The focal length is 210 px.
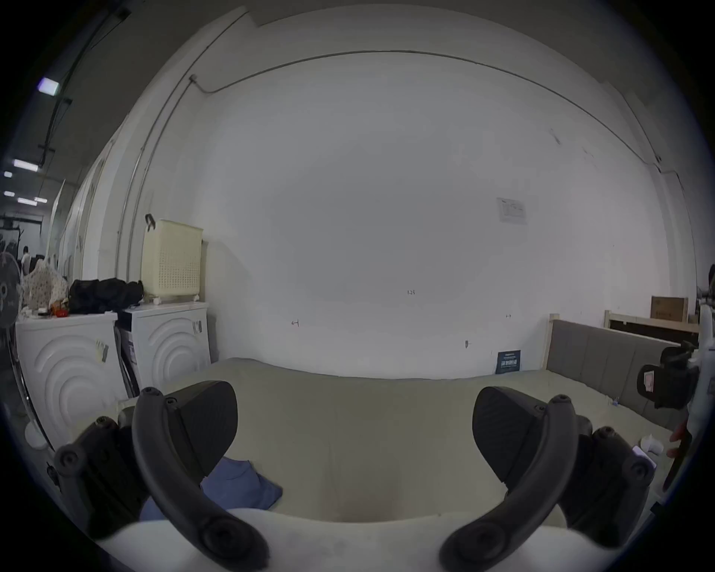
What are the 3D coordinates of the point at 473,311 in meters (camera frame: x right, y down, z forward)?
(0.640, 0.139, 1.060)

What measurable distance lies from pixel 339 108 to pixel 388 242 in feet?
3.44

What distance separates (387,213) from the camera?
1108 millimetres

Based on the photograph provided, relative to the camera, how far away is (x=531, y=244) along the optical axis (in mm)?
1016

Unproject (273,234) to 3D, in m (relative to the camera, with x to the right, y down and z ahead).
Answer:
(-0.508, -0.318, 1.182)

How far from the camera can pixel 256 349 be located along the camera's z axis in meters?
1.19

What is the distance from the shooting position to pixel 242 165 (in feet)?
3.98

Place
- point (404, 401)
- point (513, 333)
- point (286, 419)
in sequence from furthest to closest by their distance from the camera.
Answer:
point (513, 333), point (404, 401), point (286, 419)

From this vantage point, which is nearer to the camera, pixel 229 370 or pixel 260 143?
pixel 229 370

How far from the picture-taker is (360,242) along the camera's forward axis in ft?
3.69

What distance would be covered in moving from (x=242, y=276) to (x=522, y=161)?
6.775 ft

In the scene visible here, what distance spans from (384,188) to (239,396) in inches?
49.65

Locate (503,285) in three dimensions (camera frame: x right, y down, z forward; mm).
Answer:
(845, -9, 1041)

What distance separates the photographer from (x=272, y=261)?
3.883 feet

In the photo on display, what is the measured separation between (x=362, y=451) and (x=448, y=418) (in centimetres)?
35.8

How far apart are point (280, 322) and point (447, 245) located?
3.423 ft

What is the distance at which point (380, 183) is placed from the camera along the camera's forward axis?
43.71 inches

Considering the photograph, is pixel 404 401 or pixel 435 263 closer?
pixel 404 401

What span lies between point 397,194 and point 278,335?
1066 millimetres

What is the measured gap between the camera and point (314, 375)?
1061 mm

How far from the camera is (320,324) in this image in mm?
1146

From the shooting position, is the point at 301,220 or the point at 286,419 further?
the point at 301,220

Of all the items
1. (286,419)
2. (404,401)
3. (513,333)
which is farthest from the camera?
(513,333)
